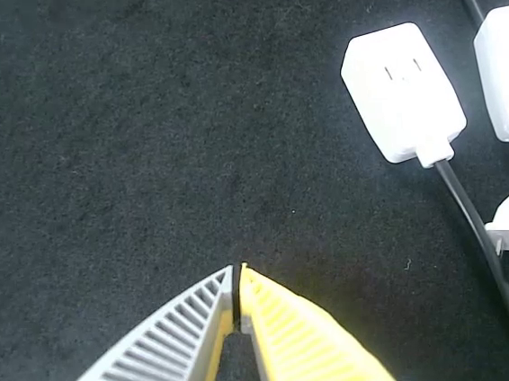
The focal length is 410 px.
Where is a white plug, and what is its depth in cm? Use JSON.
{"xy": [399, 87], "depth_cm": 15.3}
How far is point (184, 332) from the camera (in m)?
0.100
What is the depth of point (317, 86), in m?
0.174
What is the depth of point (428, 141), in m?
0.149
